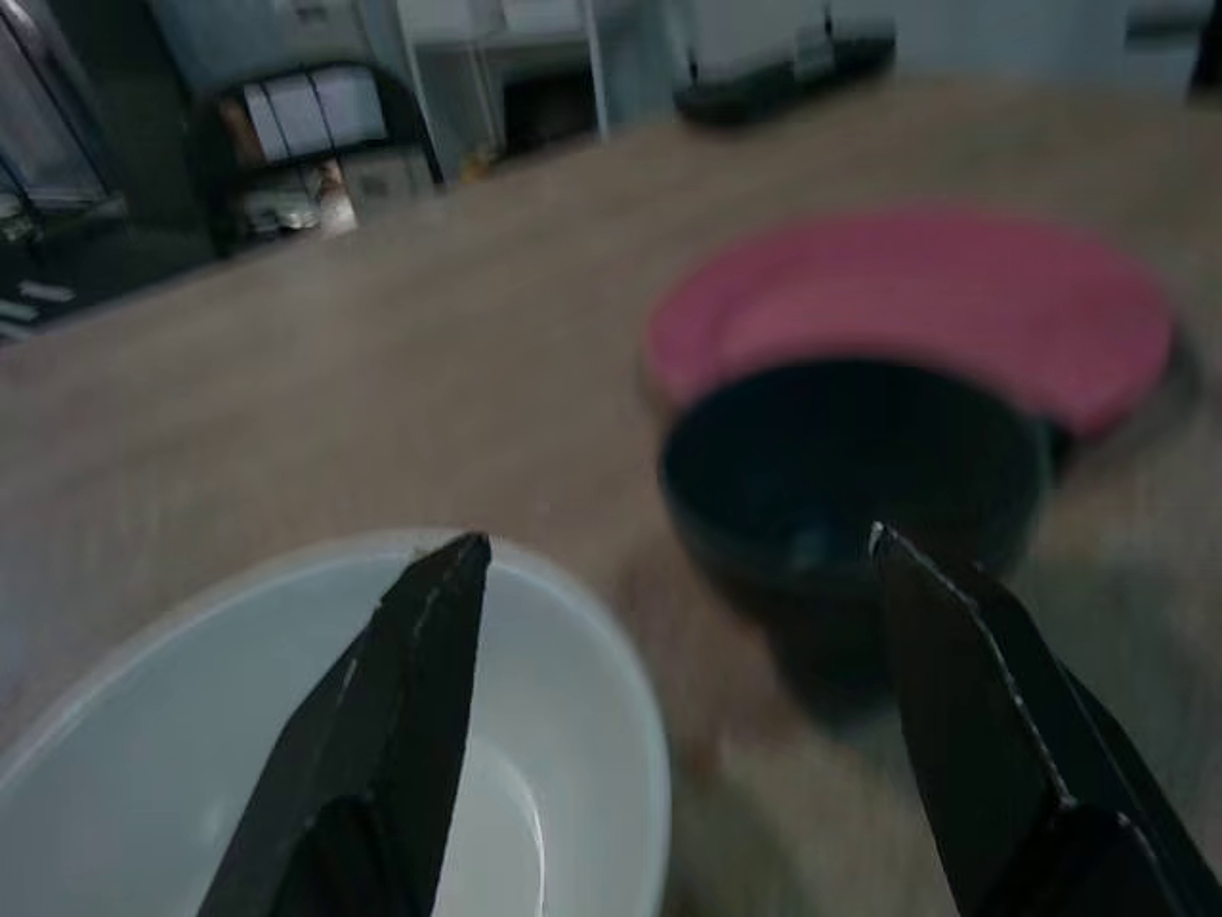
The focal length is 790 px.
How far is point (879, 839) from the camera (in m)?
0.177
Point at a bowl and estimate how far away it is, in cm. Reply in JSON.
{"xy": [125, 791], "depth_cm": 18.9}
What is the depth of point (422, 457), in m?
0.343
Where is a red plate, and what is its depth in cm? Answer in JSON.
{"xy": [1075, 358], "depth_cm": 30.8}
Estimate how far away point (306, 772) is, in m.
0.066
